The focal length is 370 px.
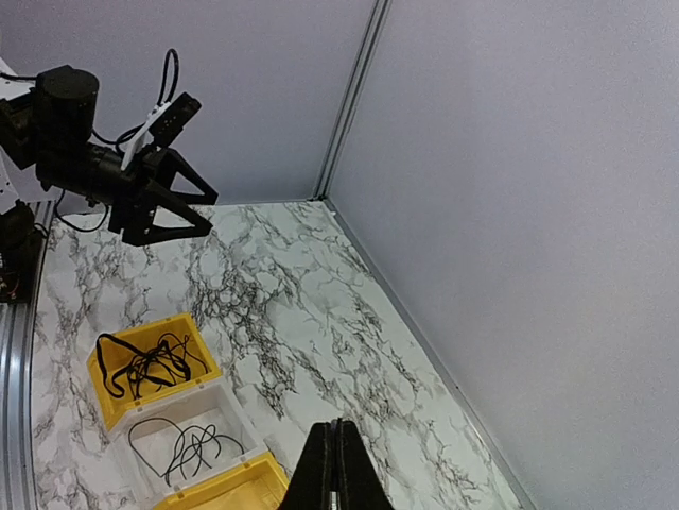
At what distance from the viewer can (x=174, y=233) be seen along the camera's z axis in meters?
0.341

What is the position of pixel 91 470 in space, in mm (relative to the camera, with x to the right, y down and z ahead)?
(-321, 292, 357)

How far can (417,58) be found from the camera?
2.218ft

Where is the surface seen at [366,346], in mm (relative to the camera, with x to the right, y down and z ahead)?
(67, 176, 666)

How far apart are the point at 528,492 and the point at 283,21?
1.053 meters

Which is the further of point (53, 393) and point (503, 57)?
point (503, 57)

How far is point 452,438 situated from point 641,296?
0.384m

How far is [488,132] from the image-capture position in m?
0.554

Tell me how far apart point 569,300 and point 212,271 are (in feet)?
2.078

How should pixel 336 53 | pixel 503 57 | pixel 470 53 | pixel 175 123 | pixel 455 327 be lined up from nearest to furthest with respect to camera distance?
pixel 175 123
pixel 503 57
pixel 470 53
pixel 455 327
pixel 336 53

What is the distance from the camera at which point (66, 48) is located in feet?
1.685

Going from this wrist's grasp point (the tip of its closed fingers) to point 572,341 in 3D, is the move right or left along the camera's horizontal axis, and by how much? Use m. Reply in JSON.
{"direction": "right", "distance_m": 0.353}

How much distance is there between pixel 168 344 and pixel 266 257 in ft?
1.050

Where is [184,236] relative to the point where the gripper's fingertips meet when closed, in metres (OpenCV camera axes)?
(-0.148, -0.068, 0.253)

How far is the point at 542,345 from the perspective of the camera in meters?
0.491

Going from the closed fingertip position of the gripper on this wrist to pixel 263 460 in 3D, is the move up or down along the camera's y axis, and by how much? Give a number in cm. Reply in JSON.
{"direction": "down", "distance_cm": 19.8}

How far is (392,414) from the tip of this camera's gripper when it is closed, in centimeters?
53.3

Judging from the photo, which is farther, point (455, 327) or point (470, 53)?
point (455, 327)

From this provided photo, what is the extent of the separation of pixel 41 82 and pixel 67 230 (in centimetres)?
53.5

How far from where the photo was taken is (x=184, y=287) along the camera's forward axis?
65.1 cm

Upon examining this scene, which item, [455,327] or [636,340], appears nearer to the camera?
[636,340]

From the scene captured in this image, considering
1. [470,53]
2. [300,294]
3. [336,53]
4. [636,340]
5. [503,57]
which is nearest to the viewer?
[636,340]

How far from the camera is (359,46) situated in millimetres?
800

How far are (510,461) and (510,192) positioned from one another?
47.4cm

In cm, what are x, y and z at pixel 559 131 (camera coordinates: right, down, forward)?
(33.1, -17.5, 43.9)

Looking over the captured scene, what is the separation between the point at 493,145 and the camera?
1.802 ft

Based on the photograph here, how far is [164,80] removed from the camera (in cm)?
63.7
